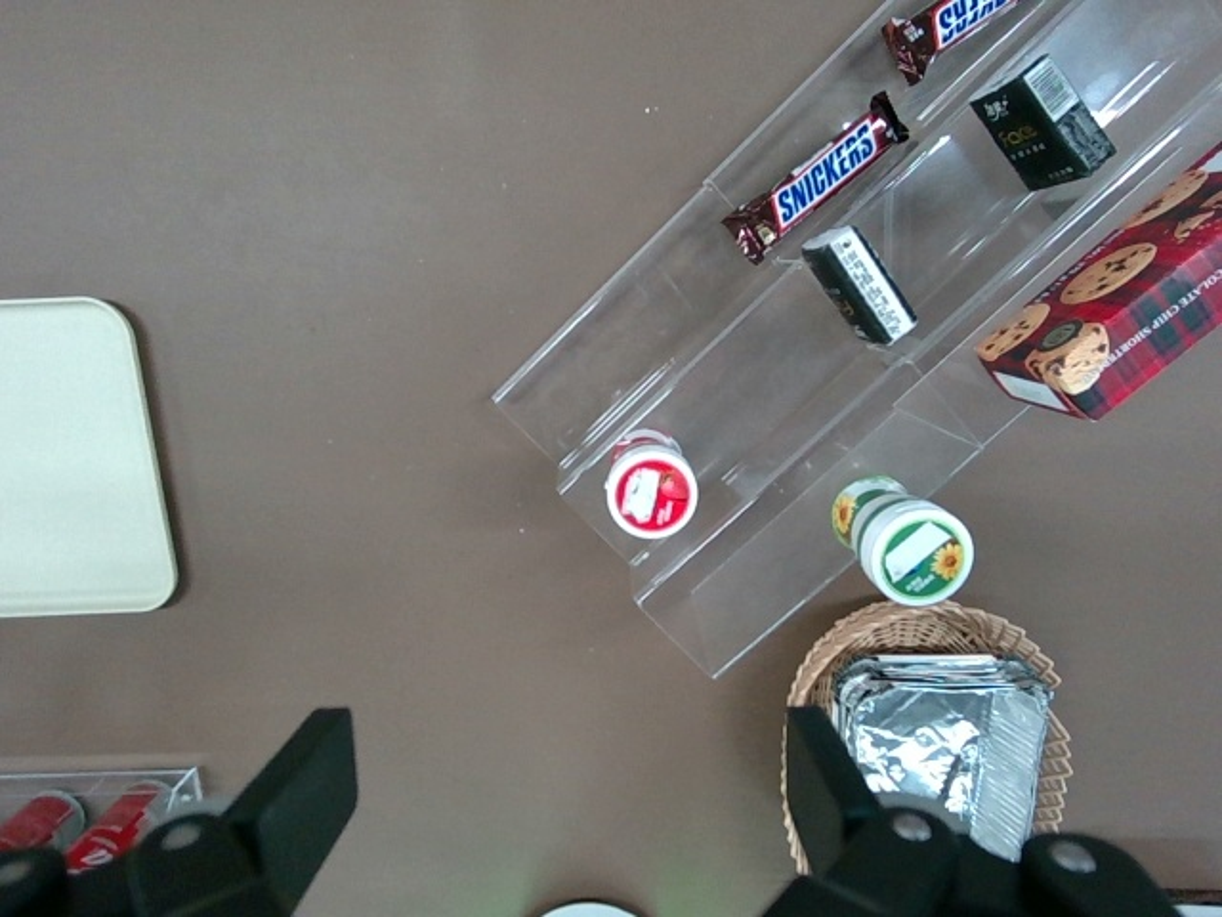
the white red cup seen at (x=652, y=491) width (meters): 0.050
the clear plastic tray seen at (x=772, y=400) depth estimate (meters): 0.602
